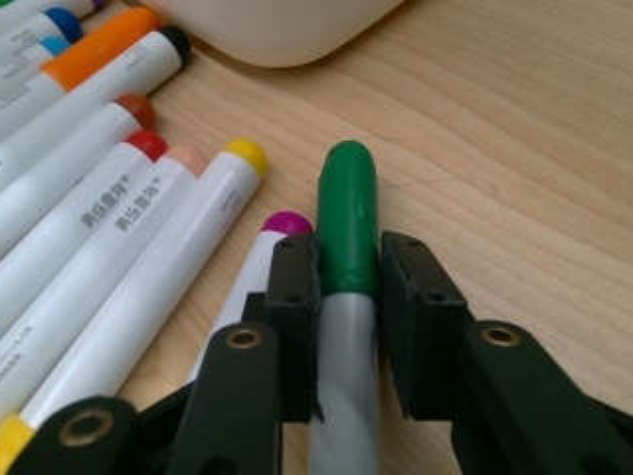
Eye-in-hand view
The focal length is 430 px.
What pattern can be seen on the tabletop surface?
The tabletop has a light wood-grain pattern.
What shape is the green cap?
Cylindrical with a rounded end
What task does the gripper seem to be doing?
It seems to be grasping a marker by its cap area, perhaps to pick it up.
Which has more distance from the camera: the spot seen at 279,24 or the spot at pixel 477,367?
the spot seen at 279,24
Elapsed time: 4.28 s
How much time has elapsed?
The elapsed time is 4.28 seconds.
